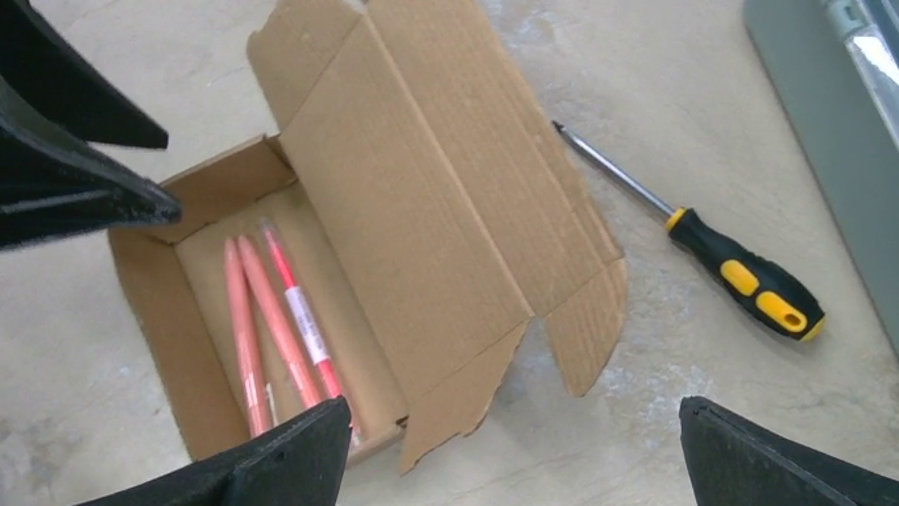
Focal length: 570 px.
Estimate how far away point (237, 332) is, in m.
0.33
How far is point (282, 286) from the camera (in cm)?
34.5
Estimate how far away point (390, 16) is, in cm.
26.2
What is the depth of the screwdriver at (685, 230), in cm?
33.8
